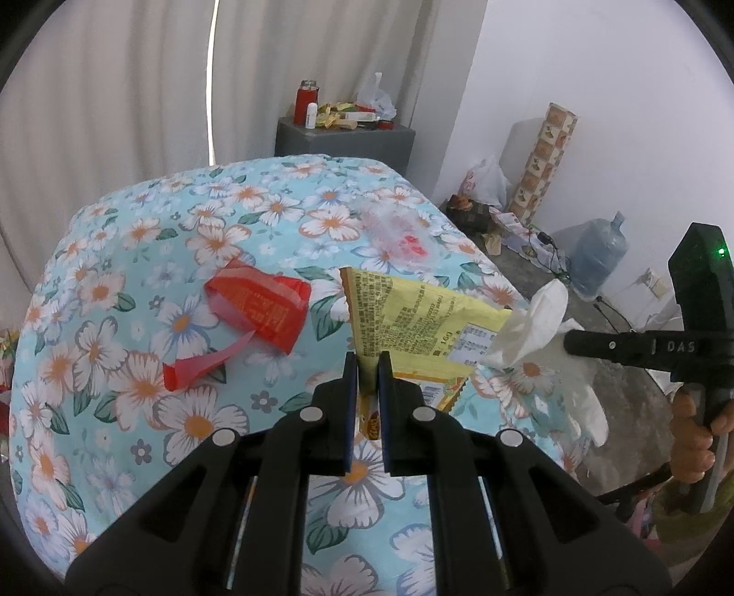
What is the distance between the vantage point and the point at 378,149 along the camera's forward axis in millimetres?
1094

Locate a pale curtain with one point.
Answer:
(115, 115)

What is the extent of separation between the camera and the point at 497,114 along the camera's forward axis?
3.912 feet

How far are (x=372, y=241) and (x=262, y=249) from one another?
0.123 metres

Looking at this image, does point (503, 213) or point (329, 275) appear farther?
point (503, 213)

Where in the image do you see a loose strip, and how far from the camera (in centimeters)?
(262, 312), 19.9 centimeters

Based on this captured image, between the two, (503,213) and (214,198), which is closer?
(214,198)

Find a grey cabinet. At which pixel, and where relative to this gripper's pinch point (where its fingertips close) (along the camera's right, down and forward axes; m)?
(344, 140), offset (-0.093, -0.610, 0.828)

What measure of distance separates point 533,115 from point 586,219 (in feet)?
2.275

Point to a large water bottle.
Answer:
(597, 257)

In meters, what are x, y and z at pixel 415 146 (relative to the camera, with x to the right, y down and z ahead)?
(0.244, -0.771, 1.346)

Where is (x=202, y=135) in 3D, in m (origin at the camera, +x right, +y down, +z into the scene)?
(-0.623, -0.585, 0.793)

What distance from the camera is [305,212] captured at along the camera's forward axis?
0.338 meters

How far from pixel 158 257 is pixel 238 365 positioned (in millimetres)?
172

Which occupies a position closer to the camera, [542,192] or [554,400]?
[554,400]

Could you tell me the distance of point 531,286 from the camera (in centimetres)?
115.4

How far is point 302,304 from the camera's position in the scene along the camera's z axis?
223mm

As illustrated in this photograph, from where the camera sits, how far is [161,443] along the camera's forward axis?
12.9 cm

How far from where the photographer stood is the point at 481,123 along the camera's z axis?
3.905 feet

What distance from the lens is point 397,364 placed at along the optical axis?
0.131 meters

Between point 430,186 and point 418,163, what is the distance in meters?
0.147
